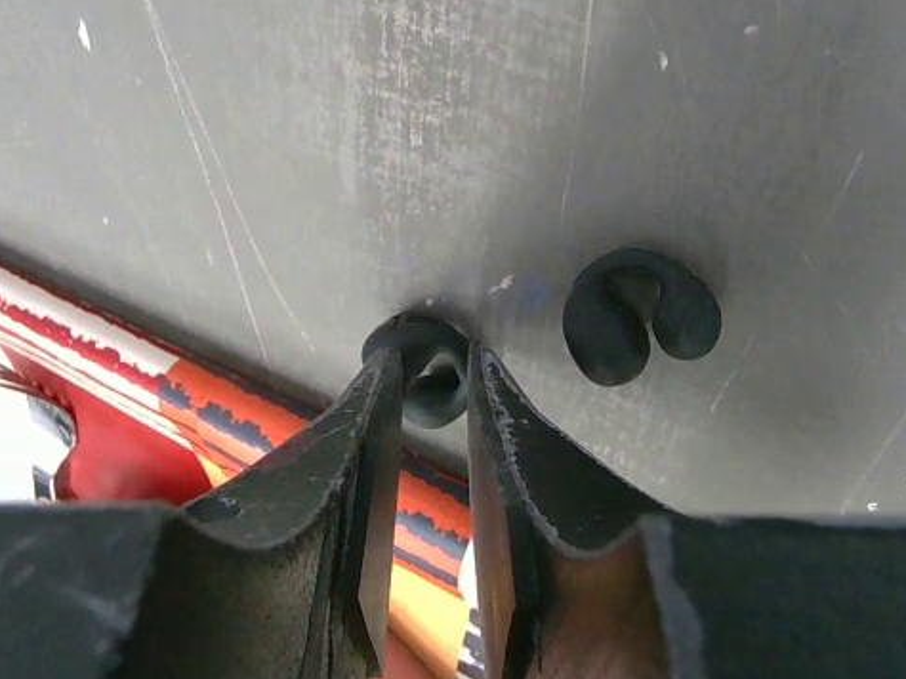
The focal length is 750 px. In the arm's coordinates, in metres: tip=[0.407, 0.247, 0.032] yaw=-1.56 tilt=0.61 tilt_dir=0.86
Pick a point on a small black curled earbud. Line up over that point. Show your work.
Small black curled earbud: at (416, 334)
Where the gripper would land: (449, 347)
Offset right in the picture ≈ -0.007 m
Offset up in the picture ≈ 0.002 m
Picture right, in the arm's axes = (cos(yaw), sin(yaw)) = (cos(-1.56), sin(-1.56)) = (0.011, -1.000)
Picture up, in the arm's axes = (-sin(yaw), cos(yaw)) = (1.000, 0.011)
Move = offset right × picture right + offset up × picture up = -0.007 × (0.011, -1.000) + 0.002 × (1.000, 0.011) = (0.002, 0.007) m
Goal = tip + move = (0.407, 0.247) + (0.002, 0.007) = (0.409, 0.254) m
Length of the move = √(0.002² + 0.007²) = 0.007 m
Lined up before the move (within 0.02 m)? 0.007 < 0.02, so yes
